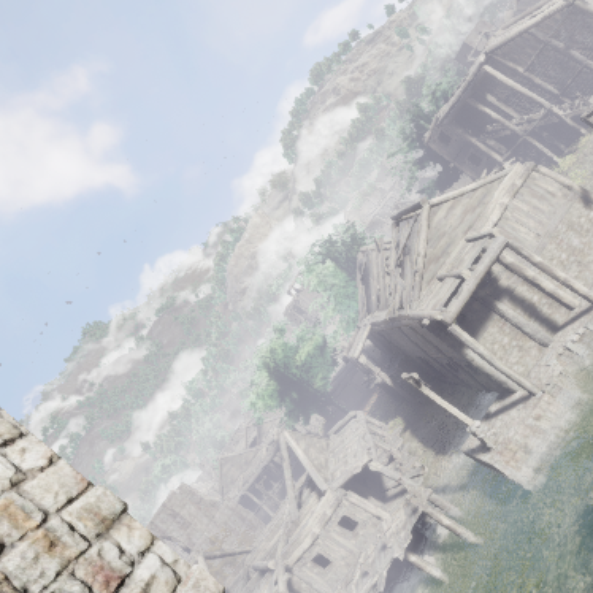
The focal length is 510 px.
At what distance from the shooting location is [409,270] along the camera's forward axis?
25.0 meters

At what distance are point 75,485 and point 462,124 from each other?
4238 cm

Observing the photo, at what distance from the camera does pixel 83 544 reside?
332 cm

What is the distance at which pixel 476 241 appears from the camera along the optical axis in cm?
2387

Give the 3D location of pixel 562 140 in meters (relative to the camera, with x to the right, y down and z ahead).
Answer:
(19.03, -11.08, 38.43)

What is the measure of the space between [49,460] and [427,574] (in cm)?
2335

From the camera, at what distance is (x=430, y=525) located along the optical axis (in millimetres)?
24534

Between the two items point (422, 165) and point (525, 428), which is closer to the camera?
point (525, 428)

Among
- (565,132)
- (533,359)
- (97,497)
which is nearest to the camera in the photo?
(97,497)

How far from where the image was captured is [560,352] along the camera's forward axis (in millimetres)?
22391

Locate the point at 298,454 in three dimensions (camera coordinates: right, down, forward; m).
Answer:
(0.08, 8.58, 26.93)

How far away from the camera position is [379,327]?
3187 centimetres

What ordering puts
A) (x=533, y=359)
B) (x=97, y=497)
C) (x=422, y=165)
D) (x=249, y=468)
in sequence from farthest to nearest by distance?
(x=249, y=468), (x=422, y=165), (x=533, y=359), (x=97, y=497)

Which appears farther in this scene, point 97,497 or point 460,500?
point 460,500

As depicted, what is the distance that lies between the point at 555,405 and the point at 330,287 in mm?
25404

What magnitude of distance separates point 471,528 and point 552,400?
6576mm

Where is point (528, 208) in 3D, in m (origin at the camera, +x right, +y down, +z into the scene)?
(10.96, -4.07, 25.02)

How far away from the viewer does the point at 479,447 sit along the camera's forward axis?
22850 millimetres

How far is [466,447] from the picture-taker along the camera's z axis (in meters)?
23.8

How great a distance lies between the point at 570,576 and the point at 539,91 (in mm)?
32852

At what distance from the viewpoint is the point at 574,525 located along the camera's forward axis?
16.7m

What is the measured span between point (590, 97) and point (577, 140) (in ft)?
9.34

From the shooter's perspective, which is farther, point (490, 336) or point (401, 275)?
point (401, 275)
